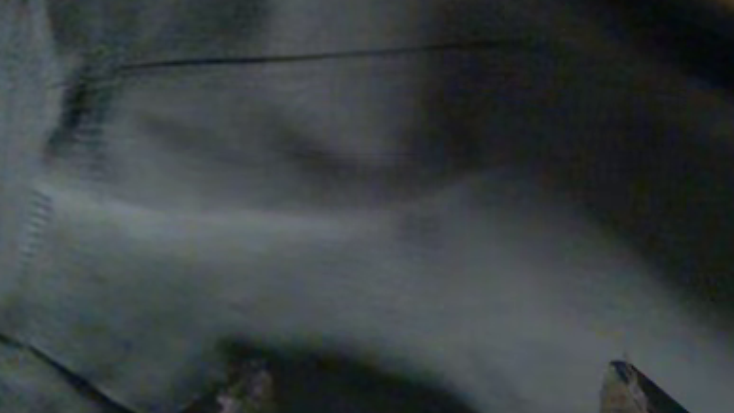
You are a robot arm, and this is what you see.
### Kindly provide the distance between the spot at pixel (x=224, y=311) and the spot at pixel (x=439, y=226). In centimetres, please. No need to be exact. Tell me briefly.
Going straight from the spot at pixel (x=224, y=311) to the spot at pixel (x=439, y=226) covers 7cm.

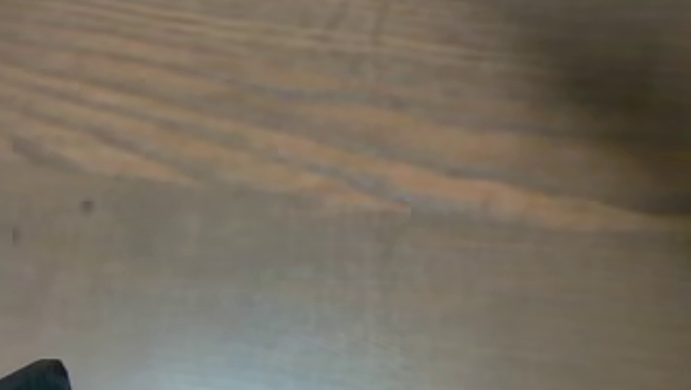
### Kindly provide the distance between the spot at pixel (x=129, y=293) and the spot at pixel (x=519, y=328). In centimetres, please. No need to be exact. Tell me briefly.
Going straight from the spot at pixel (x=129, y=293) to the spot at pixel (x=519, y=328) covers 19cm.

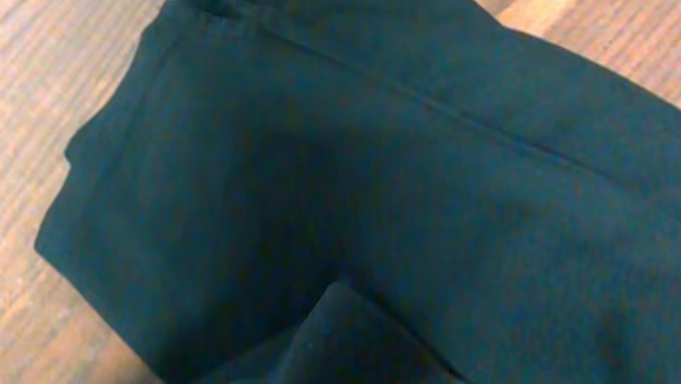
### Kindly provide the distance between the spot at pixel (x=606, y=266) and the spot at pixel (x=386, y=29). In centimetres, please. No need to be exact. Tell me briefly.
Going straight from the spot at pixel (x=606, y=266) to the spot at pixel (x=386, y=29) covers 11cm.

